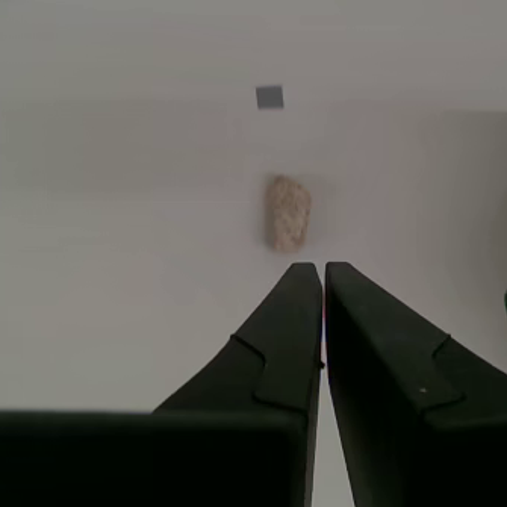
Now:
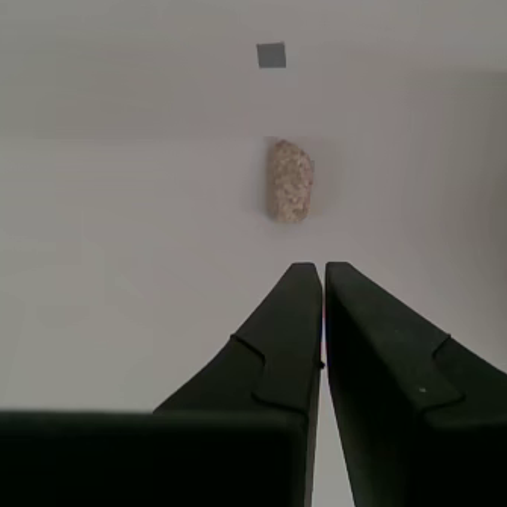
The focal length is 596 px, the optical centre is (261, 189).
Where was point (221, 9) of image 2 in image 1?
[222, 55]
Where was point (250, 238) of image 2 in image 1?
[250, 268]
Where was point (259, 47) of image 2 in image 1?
[258, 90]
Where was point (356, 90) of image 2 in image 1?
[350, 128]
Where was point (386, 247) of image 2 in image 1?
[381, 276]
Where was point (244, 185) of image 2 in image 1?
[244, 217]
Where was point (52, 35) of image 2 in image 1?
[63, 79]
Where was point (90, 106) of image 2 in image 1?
[98, 144]
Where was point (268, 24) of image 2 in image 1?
[266, 69]
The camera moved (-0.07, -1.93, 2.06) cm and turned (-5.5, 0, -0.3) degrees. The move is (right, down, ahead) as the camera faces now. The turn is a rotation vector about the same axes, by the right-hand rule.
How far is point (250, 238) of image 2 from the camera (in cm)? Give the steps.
Match in image 1: (250, 268)
Lens distortion: small
Corrected for the turn = (250, 268) rotated by (5.5, 0, 0.3) degrees = (250, 210)
Disparity in y = 210 − 238 = -28 px
Pixels from centre = 210 − 189 = 21 px
Depth = (focal length × move down − pixels from centre × move ahead) / disparity = (596 × (-1.93) − 21 × 2.06) / (-28) = (-1150.28 − 43.26) / (-28) = -1193.54 / (-28) = 42.6 cm
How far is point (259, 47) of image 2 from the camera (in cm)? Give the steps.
Match in image 1: (258, 90)
Lens distortion: small
Corrected for the turn = (258, 90) rotated by (5.5, 0, 0.3) degrees = (259, 30)
Disparity in y = 30 − 47 = -17 px
Pixels from centre = 30 − 189 = -159 px
Depth = (focal length × move down − pixels from centre × move ahead) / disparity = (596 × (-1.93) − (-159) × 2.06) / (-17) = (-1150.28 − (-327.54)) / (-17) = -822.74 / (-17) = 48.4 cm
